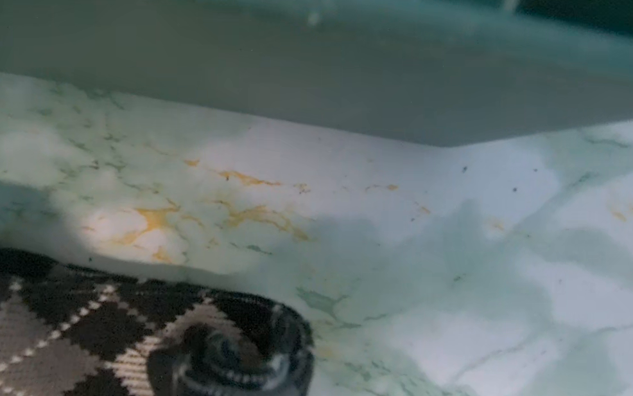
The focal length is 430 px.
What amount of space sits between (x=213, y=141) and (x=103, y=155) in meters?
0.032

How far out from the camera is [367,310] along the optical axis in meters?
0.136

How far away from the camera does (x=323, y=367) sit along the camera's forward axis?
131 mm

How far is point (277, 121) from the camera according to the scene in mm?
131

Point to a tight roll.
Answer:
(237, 395)

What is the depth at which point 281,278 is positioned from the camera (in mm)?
129

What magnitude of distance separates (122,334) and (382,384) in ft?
0.264

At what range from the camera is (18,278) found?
0.093 m

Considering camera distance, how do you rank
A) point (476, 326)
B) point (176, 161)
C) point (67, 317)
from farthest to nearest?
point (476, 326) > point (176, 161) > point (67, 317)

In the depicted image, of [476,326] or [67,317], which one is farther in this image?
[476,326]

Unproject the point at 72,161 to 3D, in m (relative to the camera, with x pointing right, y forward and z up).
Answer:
(-0.070, 0.113, 0.010)

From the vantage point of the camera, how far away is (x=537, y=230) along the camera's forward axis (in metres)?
0.152

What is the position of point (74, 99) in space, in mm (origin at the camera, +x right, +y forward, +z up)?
(-69, 114, 27)

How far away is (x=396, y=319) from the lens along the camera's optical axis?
5.45 inches

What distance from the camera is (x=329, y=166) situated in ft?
0.441

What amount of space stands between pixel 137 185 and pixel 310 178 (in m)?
0.051

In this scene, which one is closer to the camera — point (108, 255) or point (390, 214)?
point (108, 255)

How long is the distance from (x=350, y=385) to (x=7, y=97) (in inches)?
5.07
